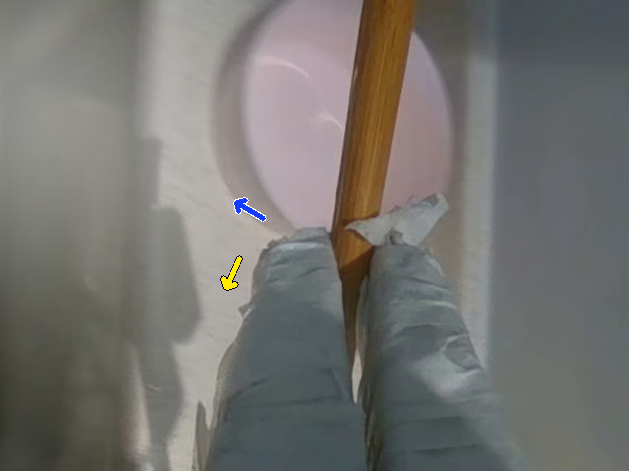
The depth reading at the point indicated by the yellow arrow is 37.5 cm.
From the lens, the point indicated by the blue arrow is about 38.9 cm away.
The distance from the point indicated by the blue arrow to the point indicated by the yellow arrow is 4.6 cm.
